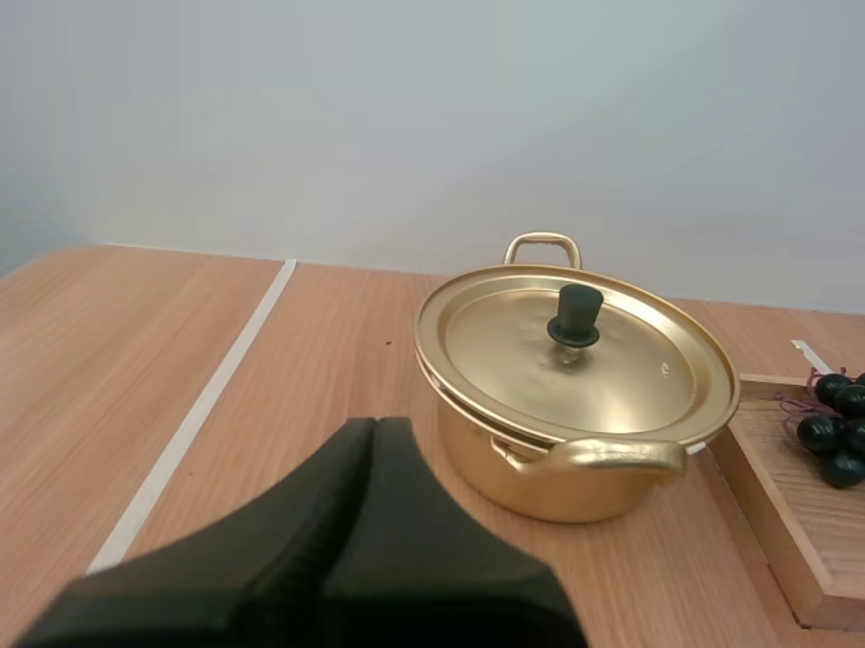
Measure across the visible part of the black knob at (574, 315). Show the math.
Actual size ≈ 3.4 cm
Edge pixels: (571, 347), (578, 284)
Size in the image = √((578 − 571)² + (347 − 284)²) = 63 px
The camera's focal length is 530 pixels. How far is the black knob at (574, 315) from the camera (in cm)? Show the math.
Depth = focal length × actual size / size in the image = 530 × 3.4 / 63 = 28.6 cm
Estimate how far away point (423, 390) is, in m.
0.35
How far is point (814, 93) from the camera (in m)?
0.40
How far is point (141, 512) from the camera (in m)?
0.25
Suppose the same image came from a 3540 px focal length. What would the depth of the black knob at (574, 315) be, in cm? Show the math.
Depth = focal length × actual size / size in the image = 3540 × 3.4 / 63 = 191.0 cm
